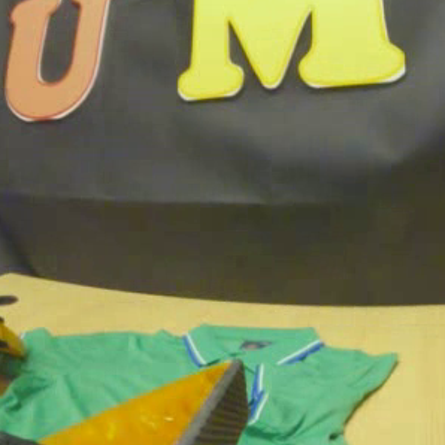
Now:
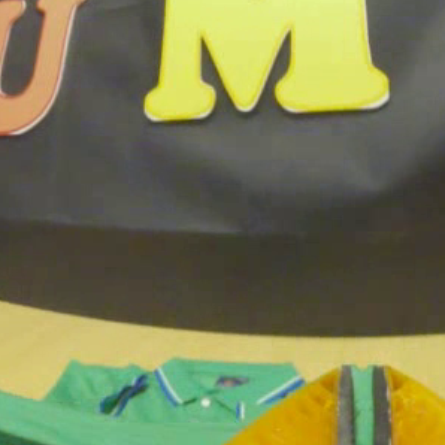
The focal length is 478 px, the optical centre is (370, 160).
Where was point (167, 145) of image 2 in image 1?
[200, 123]
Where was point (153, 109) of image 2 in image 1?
[185, 90]
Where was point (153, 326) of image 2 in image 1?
[183, 296]
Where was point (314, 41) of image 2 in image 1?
[334, 21]
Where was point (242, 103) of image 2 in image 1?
[268, 81]
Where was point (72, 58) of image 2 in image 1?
[108, 46]
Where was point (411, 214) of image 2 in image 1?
[429, 184]
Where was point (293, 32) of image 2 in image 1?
[314, 13]
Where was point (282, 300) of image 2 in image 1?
[308, 269]
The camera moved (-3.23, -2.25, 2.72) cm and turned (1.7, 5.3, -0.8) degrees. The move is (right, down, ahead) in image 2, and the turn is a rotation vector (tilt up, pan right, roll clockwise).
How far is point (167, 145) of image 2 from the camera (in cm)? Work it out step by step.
In image 1: (200, 123)
Lens distortion: too large to triangulate
Depth by eye: about 61.3 cm
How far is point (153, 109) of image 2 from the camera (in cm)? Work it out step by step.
In image 1: (185, 90)
Lens distortion: too large to triangulate
Depth by eye: about 61.8 cm
